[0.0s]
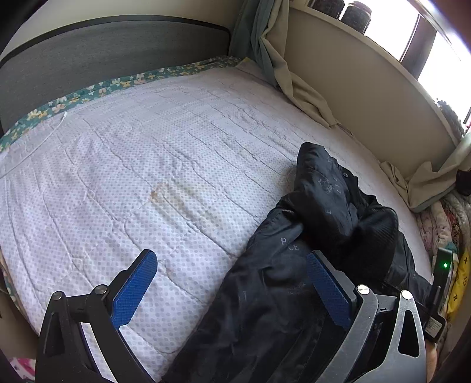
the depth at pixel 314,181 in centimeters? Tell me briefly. About 25.1 centimetres.
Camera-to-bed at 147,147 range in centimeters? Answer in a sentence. It's roughly 28.3 centimetres from the lens.
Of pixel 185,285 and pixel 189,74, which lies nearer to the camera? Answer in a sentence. Pixel 185,285 is in front.
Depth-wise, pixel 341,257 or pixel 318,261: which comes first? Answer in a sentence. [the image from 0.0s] It looks like pixel 318,261 is nearer.
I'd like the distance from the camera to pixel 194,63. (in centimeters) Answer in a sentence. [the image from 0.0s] It's about 64.4 centimetres away.
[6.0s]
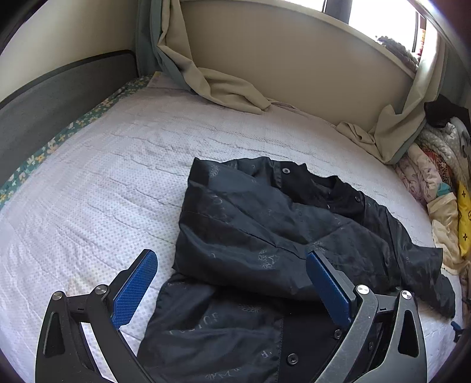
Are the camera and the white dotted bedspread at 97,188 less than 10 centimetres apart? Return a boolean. false
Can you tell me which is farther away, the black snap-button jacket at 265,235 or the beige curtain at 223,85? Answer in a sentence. The beige curtain is the more distant one.
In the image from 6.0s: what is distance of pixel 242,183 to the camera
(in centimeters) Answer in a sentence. It's 25.2 centimetres away.
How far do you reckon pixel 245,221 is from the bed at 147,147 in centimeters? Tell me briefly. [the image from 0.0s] Roughly 20.7 centimetres in a straight line.
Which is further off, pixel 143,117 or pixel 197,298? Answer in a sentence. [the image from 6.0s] That's pixel 143,117.
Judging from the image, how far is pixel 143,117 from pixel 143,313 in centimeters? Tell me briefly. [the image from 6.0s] roughly 53.3 centimetres
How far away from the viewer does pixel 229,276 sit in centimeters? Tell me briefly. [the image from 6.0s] 17.9 centimetres, roughly.
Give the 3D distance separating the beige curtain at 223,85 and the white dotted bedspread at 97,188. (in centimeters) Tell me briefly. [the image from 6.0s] About 60.3 centimetres, straight-line.
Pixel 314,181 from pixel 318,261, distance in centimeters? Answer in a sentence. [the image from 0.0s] The distance is about 19.0 centimetres.
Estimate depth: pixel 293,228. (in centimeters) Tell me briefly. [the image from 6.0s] Maybe 24.1 centimetres.
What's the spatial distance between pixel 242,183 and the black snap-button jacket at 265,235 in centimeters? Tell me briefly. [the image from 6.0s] About 8.0 centimetres, straight-line.
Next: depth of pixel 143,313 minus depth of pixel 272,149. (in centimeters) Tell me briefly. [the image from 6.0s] Around -28.1 centimetres, I think.
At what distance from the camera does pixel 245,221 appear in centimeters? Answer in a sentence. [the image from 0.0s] The depth is 25.8 centimetres.
